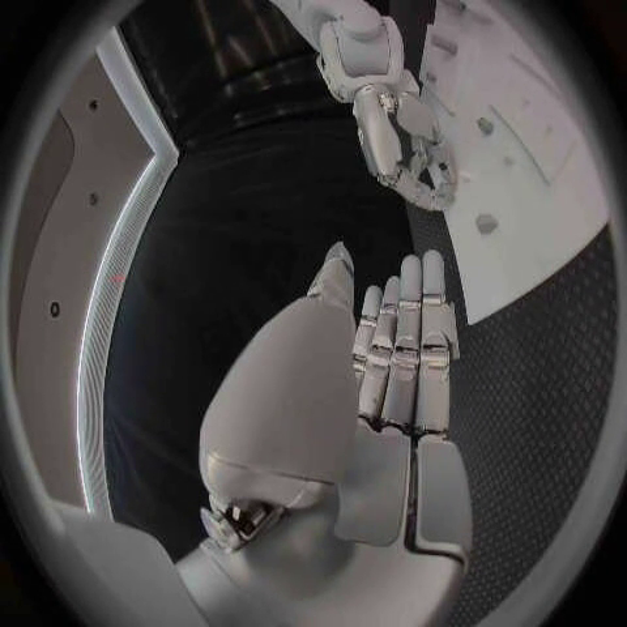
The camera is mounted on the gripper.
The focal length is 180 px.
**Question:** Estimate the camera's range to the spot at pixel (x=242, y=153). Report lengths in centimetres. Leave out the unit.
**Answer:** 115.7

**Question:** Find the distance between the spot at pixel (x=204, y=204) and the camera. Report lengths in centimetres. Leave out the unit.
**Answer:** 100.2

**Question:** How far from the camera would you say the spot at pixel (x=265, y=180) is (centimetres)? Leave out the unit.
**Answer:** 97.6

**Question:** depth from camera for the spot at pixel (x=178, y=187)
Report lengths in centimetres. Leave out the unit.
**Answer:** 117.4

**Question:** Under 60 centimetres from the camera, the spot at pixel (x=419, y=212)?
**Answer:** Yes

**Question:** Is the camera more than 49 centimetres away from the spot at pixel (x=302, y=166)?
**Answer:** Yes

